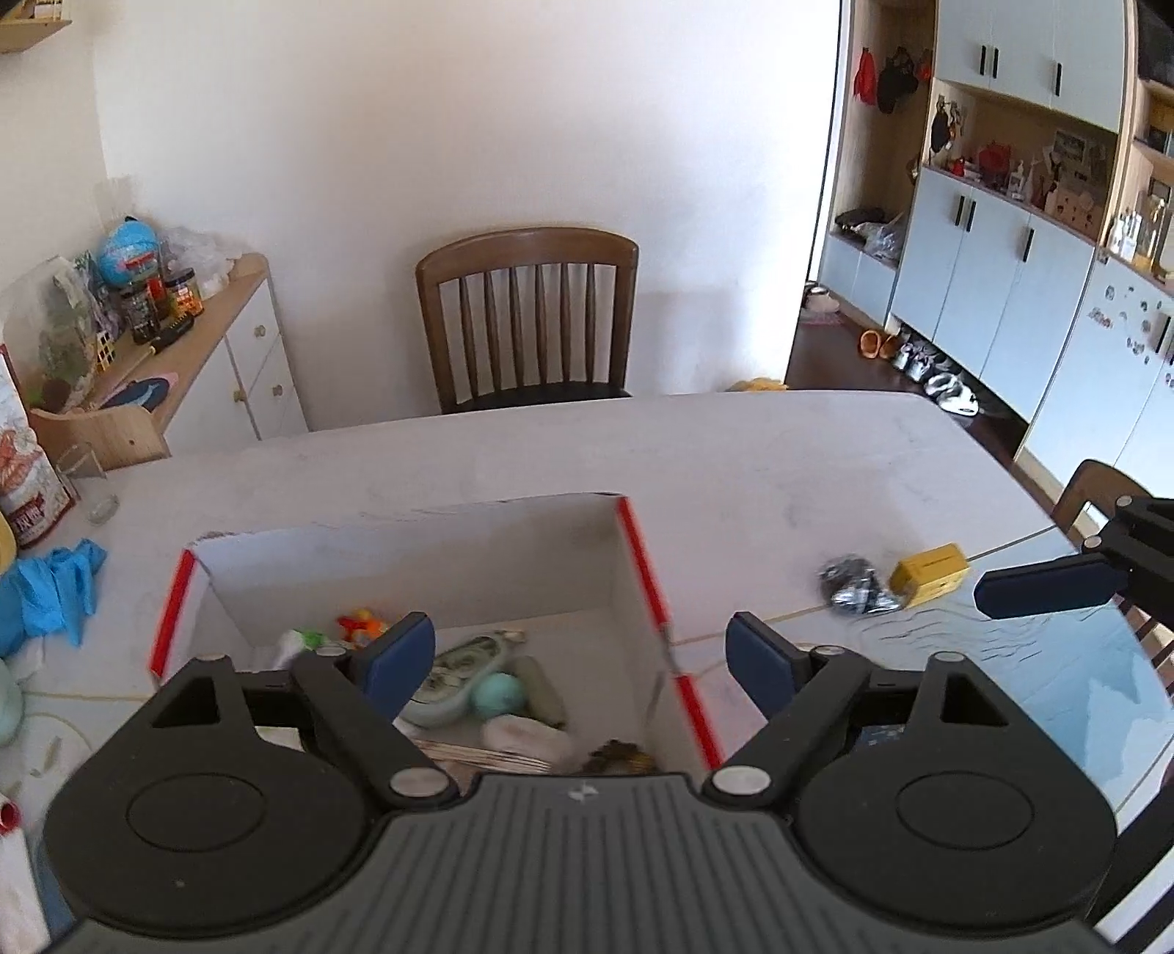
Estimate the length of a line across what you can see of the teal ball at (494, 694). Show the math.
Real size ≈ 3.1 cm
Opposite edges: (472, 699), (524, 689)
Size in the image = √((524 − 472)² + (699 − 689)²) = 53 px
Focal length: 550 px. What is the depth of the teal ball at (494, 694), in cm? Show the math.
Distance = focal length × real size ÷ size in the image = 550 × 3.1 ÷ 53 = 32.2 cm
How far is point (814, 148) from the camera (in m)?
1.05
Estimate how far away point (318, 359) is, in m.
1.12
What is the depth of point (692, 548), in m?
0.43
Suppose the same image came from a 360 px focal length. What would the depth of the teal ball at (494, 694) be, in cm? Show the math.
Distance = focal length × real size ÷ size in the image = 360 × 3.1 ÷ 53 = 21.1 cm
